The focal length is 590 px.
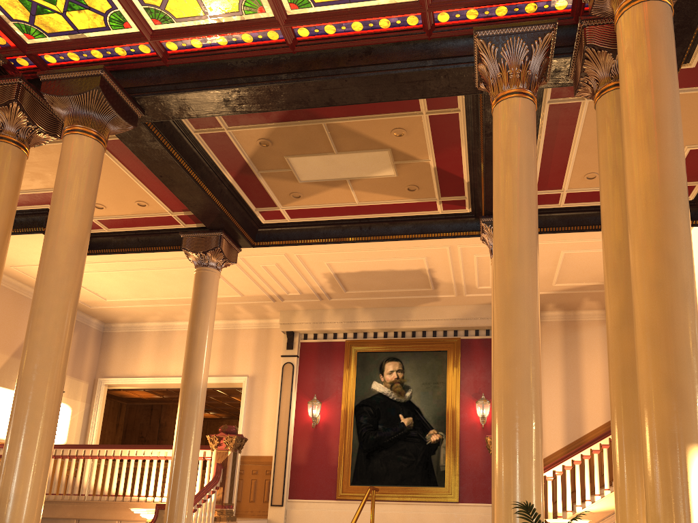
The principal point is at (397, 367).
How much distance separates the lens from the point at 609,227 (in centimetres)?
446

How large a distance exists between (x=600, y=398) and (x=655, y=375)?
9.37 meters

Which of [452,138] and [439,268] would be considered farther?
[439,268]

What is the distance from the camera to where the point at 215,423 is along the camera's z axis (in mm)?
19168

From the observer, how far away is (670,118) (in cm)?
364

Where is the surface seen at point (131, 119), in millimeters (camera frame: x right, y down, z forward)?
(-2616, -2424, 5800)

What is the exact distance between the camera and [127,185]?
26.0 feet

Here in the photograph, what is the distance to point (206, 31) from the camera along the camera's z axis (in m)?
5.24

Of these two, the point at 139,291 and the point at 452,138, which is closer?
the point at 452,138

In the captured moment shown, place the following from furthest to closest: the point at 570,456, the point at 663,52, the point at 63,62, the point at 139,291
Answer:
the point at 139,291
the point at 570,456
the point at 63,62
the point at 663,52

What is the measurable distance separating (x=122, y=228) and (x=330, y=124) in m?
4.37

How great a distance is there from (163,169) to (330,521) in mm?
7778

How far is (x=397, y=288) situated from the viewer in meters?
11.7

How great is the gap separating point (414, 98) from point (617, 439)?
371cm

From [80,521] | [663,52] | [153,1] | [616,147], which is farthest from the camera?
[80,521]

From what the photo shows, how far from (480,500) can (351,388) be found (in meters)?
3.61

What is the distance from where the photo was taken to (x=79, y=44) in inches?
214

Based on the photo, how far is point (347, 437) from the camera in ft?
41.3

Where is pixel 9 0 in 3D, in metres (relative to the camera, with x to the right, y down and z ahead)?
(-3.30, -3.10, 5.01)

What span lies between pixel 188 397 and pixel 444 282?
17.5 ft

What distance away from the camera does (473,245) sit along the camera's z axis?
9674mm

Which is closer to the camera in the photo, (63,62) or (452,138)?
(63,62)

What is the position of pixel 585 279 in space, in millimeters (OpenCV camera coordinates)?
(3507, -1624, 10997)
